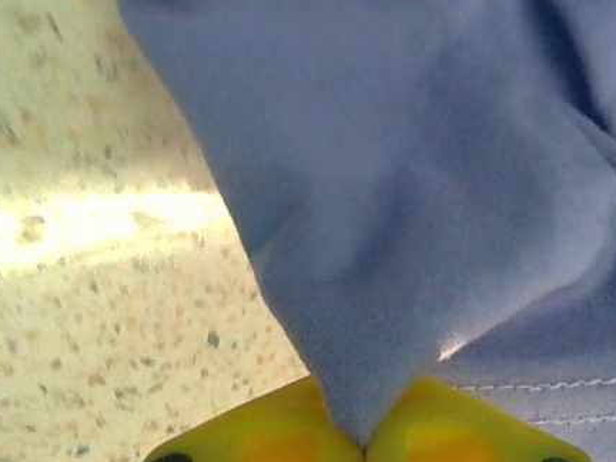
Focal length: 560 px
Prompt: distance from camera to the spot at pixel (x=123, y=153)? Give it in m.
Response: 0.135 metres.

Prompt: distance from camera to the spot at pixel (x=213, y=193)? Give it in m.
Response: 0.147 metres.

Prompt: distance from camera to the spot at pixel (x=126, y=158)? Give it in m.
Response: 0.136 metres.

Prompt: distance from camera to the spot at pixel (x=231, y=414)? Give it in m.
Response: 0.076 metres.

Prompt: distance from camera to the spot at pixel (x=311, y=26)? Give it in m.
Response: 0.130 metres.

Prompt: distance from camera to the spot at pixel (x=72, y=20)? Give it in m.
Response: 0.120 metres.

